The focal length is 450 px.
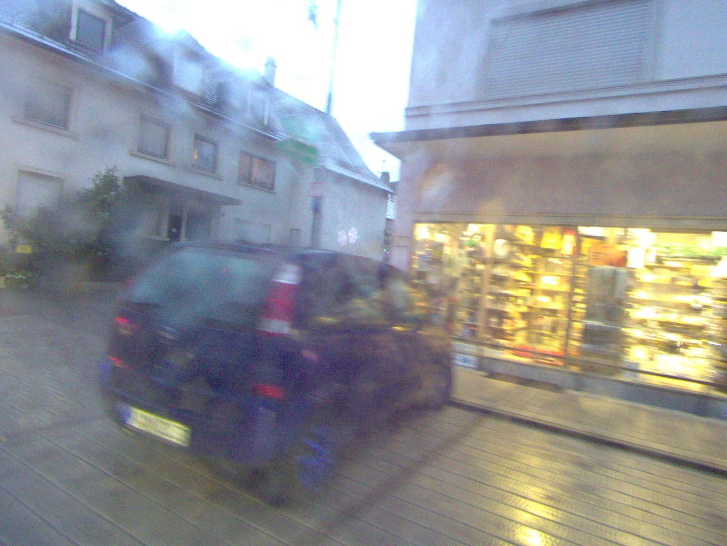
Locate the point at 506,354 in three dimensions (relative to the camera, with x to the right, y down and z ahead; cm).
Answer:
(241, 132, 739)

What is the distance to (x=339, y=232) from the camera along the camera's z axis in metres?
21.8

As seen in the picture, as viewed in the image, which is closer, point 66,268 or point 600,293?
point 600,293

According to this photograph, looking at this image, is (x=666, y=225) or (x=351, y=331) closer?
(x=351, y=331)

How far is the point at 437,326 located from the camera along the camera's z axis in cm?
461

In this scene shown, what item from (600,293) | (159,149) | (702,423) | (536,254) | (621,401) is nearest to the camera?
(702,423)

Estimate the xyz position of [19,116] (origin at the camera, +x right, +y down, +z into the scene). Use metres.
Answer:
(-9.46, -4.14, 13.03)

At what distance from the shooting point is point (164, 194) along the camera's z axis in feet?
54.1

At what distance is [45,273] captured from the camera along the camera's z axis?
12778 millimetres

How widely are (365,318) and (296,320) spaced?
0.66m

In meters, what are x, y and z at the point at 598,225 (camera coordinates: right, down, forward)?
(3.59, -0.69, 6.66)

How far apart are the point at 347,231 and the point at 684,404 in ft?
57.6

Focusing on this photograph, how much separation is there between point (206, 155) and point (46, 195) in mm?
5690

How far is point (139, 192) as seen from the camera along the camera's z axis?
52.0 feet

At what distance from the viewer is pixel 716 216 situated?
5870 mm

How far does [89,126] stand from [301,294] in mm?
14954

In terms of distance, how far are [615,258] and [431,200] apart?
319 cm

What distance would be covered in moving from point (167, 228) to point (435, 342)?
14542 millimetres

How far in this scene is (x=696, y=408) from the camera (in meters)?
5.80

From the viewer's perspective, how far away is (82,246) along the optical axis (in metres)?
13.2

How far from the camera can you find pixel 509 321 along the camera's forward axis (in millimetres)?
8018

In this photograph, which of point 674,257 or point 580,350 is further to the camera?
point 580,350

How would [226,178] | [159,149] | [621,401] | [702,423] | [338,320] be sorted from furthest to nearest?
1. [226,178]
2. [159,149]
3. [621,401]
4. [702,423]
5. [338,320]
